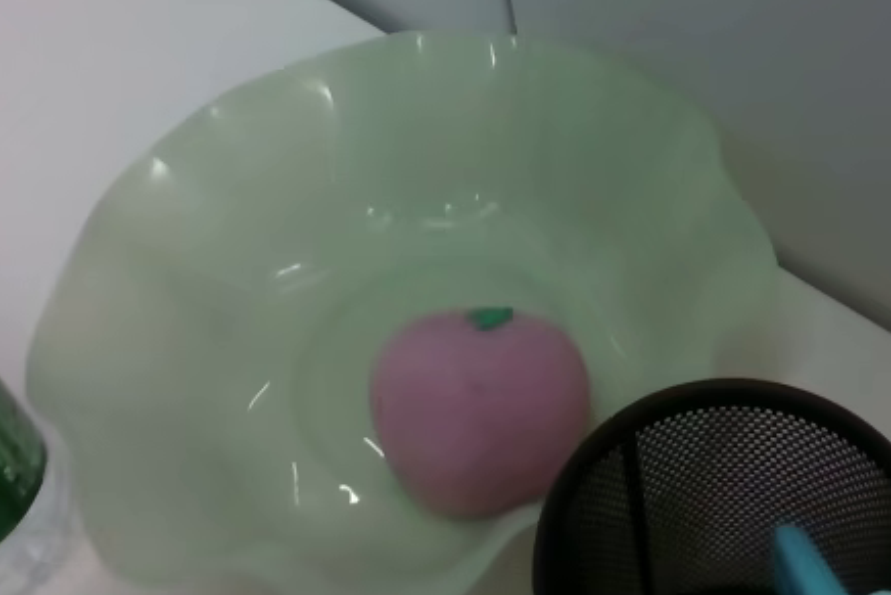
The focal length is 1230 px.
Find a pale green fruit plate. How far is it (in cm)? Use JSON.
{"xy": [395, 178], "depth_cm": 44.4}
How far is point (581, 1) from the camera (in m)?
0.419
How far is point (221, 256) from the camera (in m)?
0.417
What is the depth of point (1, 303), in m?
0.448
